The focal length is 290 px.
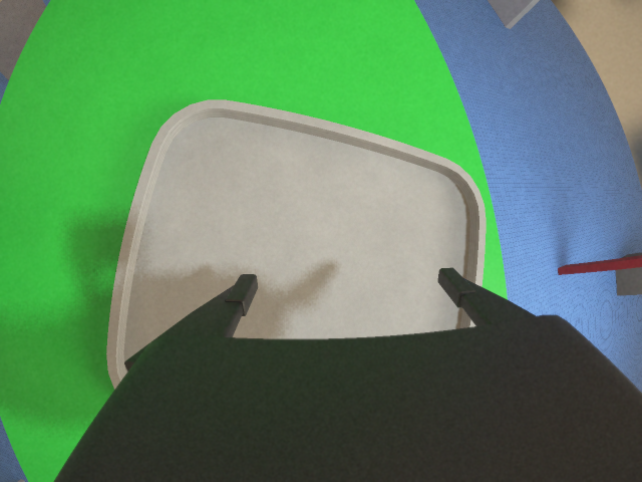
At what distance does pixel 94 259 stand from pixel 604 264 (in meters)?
1.863

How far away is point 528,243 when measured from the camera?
1.292 meters

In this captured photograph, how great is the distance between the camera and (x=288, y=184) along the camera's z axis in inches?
7.77

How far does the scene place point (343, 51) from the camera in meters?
0.229

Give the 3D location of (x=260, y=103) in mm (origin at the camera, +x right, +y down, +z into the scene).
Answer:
(-47, -107, 205)

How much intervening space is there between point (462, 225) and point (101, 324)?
293 millimetres

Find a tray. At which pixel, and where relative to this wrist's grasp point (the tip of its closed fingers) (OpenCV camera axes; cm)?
(292, 226), offset (-3.2, -2.7, 7.0)

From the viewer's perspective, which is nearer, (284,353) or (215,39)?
(284,353)

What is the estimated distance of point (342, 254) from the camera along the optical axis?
19.8 cm

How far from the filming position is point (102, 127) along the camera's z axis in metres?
0.176

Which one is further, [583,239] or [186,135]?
[583,239]

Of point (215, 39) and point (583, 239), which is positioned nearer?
point (215, 39)

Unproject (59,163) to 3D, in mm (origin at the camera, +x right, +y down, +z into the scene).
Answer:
(-218, -65, 164)

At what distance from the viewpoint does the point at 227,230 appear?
18.5 cm

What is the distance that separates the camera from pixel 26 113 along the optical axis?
0.158 m

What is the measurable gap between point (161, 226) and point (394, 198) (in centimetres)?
17.0

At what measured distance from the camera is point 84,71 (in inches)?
6.94

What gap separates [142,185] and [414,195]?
0.199 metres
